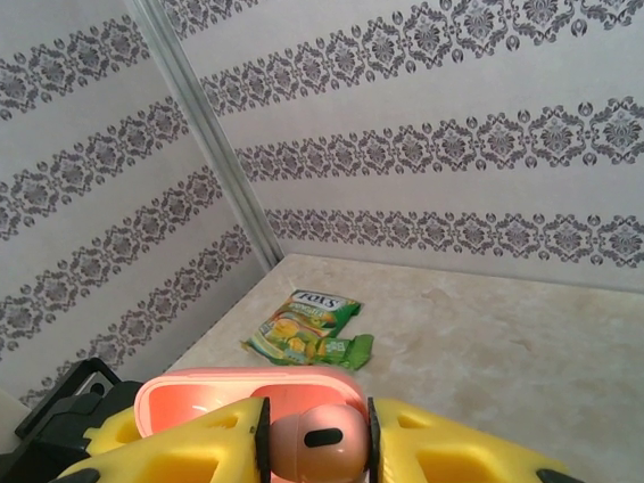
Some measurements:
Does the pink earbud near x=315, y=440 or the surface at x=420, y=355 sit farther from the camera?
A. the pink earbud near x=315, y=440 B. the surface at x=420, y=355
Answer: B.
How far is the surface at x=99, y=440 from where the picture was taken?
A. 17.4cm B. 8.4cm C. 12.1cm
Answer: C.
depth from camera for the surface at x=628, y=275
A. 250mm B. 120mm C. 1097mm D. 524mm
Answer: D.
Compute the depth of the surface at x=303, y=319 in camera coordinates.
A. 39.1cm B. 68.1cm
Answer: B.
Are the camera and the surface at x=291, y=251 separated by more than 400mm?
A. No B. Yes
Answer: B.
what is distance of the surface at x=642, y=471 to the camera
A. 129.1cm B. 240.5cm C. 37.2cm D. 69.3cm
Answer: C.
